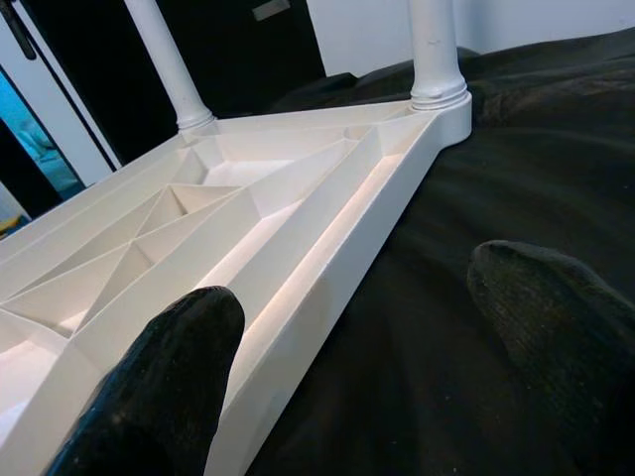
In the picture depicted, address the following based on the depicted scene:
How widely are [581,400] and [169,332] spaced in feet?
0.237

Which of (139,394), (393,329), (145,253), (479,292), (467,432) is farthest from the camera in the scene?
(145,253)

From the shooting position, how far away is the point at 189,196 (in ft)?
1.159

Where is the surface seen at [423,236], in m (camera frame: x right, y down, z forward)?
(0.065, 0.002, 0.244)

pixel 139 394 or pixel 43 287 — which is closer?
pixel 139 394

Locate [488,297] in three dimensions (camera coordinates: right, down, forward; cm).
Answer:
(4.0, 1.5, 9.2)

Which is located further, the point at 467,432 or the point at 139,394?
the point at 467,432

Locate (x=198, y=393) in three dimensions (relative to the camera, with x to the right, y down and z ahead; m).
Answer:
(-0.022, 0.030, 0.075)

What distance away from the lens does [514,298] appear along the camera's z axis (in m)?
0.082

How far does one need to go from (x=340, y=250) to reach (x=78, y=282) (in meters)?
0.176

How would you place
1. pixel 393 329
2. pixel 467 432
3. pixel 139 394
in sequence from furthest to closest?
pixel 393 329, pixel 467 432, pixel 139 394

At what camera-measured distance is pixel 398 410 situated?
156 mm

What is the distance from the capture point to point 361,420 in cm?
15.6

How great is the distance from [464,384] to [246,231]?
18.4 cm

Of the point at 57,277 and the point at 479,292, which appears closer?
the point at 479,292

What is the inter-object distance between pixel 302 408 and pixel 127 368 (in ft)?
0.382

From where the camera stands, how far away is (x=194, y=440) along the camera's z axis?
0.229ft

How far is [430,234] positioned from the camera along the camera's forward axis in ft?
0.799

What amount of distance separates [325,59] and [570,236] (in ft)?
1.593

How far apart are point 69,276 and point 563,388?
274 mm

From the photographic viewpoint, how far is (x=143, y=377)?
65mm

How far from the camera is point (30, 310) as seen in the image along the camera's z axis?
0.243m

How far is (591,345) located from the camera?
0.064m
